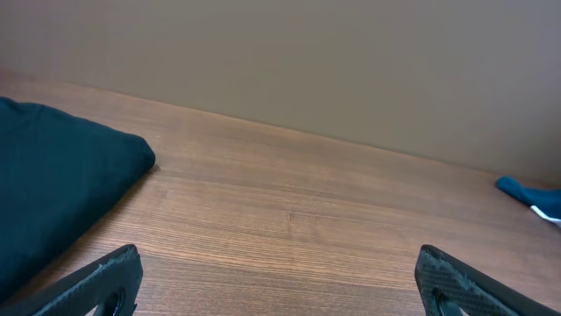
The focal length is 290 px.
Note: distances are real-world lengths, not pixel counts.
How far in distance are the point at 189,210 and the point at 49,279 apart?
143mm

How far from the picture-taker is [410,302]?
310 mm

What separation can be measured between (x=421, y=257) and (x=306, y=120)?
1.791 feet

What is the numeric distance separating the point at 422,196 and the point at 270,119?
0.339 m

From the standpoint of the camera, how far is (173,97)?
586mm

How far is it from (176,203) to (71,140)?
0.449 ft

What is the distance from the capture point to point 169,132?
0.492 meters

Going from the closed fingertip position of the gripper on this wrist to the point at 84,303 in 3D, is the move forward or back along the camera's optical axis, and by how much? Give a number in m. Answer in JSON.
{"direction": "back", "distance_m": 0.026}

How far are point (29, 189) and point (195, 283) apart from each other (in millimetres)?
172

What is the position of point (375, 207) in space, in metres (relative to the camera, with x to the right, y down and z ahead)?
(0.151, 0.078, 0.453)

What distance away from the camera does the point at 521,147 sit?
69.2cm

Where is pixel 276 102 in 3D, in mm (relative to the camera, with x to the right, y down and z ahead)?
(-9, -119, 601)

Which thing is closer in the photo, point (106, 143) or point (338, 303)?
point (338, 303)

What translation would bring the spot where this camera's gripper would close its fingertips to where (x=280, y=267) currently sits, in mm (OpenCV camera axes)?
(1, 84, 213)

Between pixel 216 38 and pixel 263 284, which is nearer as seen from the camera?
pixel 263 284

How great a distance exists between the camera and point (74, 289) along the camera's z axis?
6.6 cm

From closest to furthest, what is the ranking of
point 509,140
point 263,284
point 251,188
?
point 263,284 < point 251,188 < point 509,140

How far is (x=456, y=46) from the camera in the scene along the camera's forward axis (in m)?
0.555

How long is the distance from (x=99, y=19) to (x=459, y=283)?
0.631 meters

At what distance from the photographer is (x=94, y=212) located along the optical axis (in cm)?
28.3

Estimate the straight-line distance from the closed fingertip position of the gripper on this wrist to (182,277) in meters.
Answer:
0.212

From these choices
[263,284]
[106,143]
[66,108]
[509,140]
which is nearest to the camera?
[263,284]

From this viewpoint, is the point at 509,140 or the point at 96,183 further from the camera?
the point at 509,140

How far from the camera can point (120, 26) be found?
509mm

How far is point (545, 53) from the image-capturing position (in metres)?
0.571

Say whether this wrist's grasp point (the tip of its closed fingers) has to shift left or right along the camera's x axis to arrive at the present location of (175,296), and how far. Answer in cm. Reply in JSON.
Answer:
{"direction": "left", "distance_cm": 9.3}

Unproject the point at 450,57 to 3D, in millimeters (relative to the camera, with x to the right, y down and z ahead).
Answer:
(339, -203, 566)
